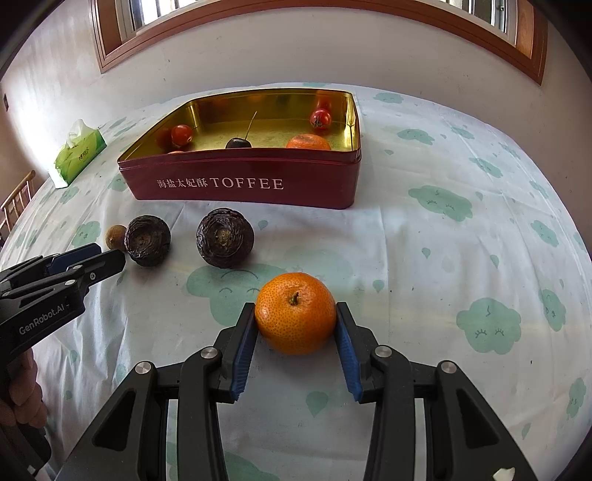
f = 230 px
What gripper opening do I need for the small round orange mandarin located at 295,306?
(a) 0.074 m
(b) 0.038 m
(b) 0.038 m

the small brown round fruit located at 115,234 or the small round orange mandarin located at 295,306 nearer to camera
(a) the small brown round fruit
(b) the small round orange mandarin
(b) the small round orange mandarin

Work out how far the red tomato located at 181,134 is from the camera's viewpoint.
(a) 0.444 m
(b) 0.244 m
(b) 0.244 m

